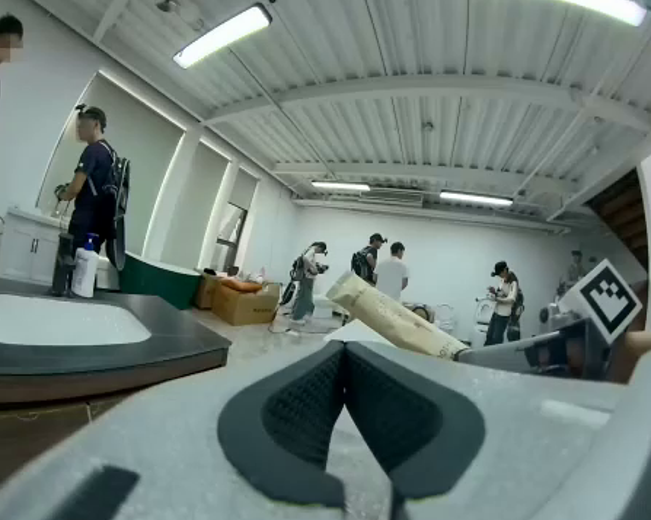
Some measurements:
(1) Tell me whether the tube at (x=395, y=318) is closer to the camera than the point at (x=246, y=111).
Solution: yes
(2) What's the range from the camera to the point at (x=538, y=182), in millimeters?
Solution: Maybe 2362 mm.
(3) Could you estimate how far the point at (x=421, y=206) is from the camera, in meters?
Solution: Depth: 4.084 m.
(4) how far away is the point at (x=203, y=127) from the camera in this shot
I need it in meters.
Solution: I'd say 3.044 m.
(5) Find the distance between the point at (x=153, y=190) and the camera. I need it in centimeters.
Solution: Roughly 276.9 cm from the viewpoint.
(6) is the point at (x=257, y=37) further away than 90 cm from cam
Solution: yes
